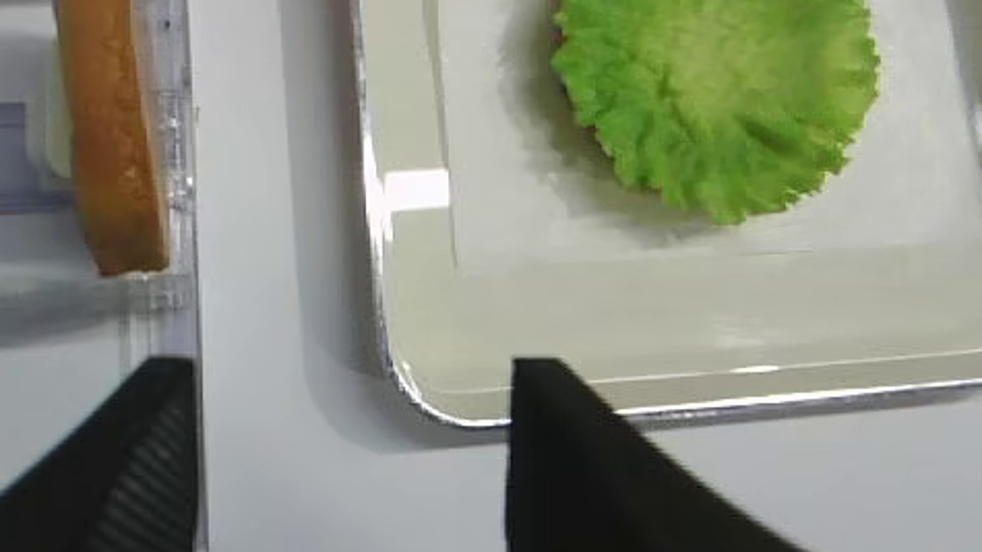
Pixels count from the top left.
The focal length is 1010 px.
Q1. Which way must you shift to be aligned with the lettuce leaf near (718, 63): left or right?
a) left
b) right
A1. b

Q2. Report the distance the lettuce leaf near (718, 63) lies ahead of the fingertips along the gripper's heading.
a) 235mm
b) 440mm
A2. a

